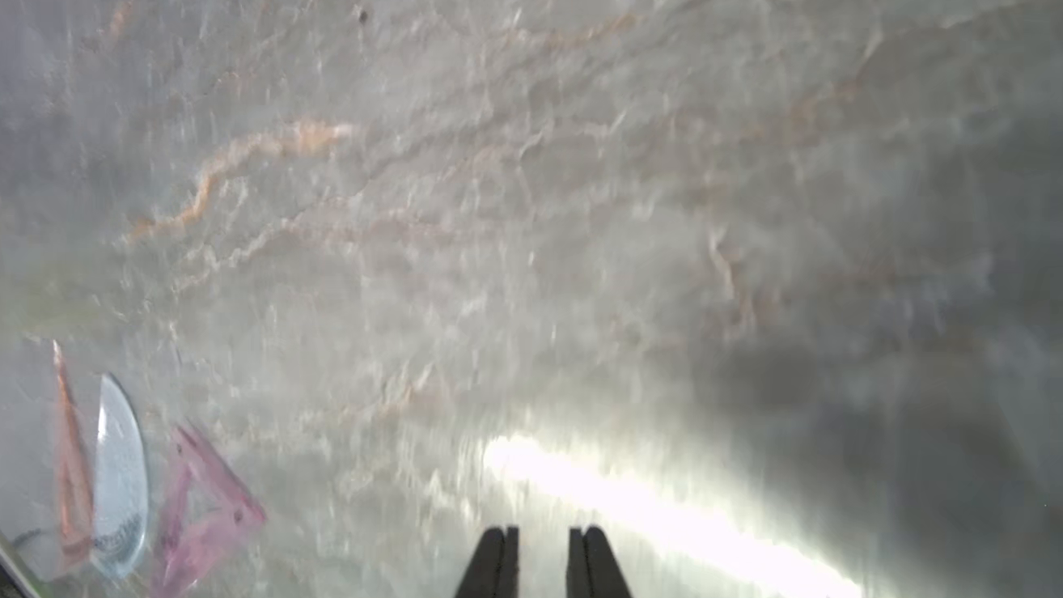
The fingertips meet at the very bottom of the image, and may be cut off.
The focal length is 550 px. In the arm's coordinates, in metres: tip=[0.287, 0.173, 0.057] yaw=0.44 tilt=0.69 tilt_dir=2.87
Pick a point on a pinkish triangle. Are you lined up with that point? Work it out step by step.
Pinkish triangle: at (195, 544)
Spot straight below the gripper: (646, 462)
Gap right in the picture ≈ -0.223 m
Gap up in the picture ≈ -0.085 m
Picture right, in the arm's axes = (cos(yaw), sin(yaw)) = (cos(0.44), sin(0.44)) = (0.905, 0.426)
Picture up, in the arm's axes = (-sin(yaw), cos(yaw)) = (-0.426, 0.905)
Move = gap right × picture right + gap up × picture up = -0.223 × (0.905, 0.426) + (-0.085) × (-0.426, 0.905) = (-0.166, -0.172) m
Goal = tip + move = (0.287, 0.173) + (-0.166, -0.172) = (0.121, 0.001) m
Length of the move = √((-0.166)² + (-0.172)²) = 0.239 m
Lined up (within 0.02 m)? 0.239 ≥ 0.02, so no
